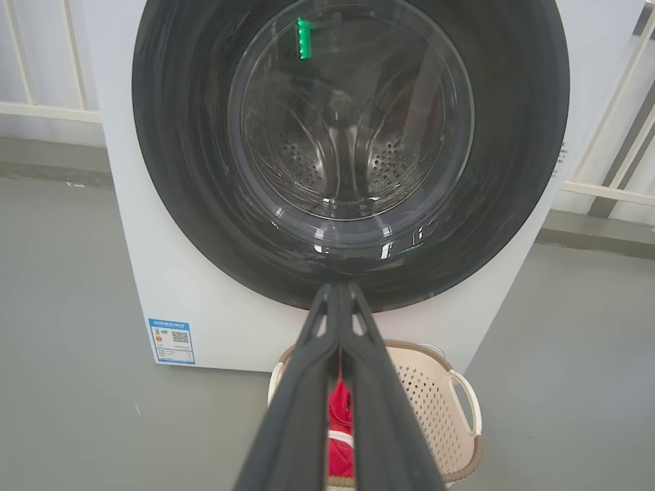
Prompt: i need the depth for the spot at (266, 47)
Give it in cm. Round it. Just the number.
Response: 36

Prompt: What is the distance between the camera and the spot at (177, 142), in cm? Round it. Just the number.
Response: 38

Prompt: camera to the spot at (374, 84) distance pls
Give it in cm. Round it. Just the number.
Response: 40

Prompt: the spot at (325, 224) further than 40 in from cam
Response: Nope

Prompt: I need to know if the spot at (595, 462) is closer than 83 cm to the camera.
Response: Yep

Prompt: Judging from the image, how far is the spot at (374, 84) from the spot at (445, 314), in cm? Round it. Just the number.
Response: 37

